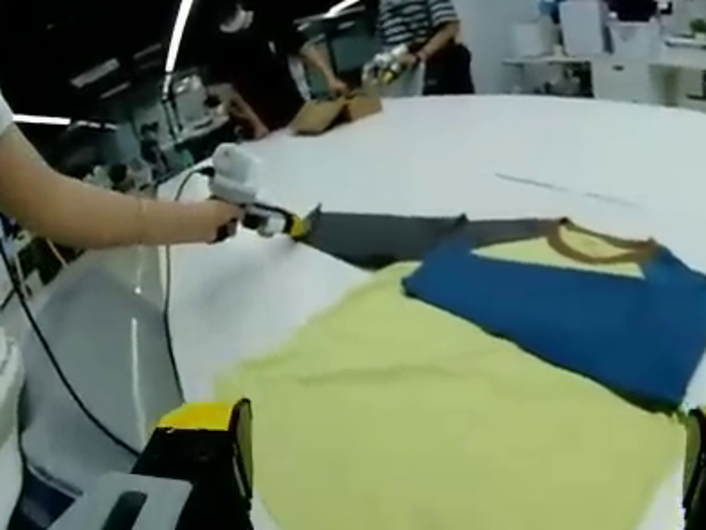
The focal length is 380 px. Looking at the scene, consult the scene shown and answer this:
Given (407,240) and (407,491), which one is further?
(407,240)

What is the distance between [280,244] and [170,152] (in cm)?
451.4

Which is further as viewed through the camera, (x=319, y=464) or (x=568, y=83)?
(x=568, y=83)

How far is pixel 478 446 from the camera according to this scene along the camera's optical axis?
24.0 cm

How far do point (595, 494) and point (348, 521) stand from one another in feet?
0.542

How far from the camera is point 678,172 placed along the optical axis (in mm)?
415

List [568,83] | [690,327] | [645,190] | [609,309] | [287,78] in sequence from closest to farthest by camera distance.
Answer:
[690,327]
[609,309]
[645,190]
[287,78]
[568,83]

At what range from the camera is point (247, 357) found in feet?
1.370

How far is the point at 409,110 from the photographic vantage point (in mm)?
1266

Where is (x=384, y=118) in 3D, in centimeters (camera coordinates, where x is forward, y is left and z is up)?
(127.5, -9.5, 51.4)

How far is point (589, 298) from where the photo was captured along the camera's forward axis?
301 millimetres

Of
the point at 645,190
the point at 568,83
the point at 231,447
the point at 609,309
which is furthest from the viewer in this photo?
the point at 568,83

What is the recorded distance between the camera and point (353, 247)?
0.540 metres

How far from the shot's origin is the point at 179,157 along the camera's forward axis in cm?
430.6

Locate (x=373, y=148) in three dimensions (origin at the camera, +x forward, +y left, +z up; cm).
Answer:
(94.9, -4.6, 29.6)

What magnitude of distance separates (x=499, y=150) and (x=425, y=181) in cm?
18.0

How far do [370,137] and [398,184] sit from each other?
44.6cm

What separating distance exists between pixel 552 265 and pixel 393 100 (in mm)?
1439

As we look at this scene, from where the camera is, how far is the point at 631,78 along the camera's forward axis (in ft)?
5.216

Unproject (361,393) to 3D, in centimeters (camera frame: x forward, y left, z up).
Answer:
(32.1, -0.3, -11.2)

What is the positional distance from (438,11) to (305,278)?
1.532 m

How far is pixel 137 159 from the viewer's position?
4.540 m

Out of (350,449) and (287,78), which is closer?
(350,449)
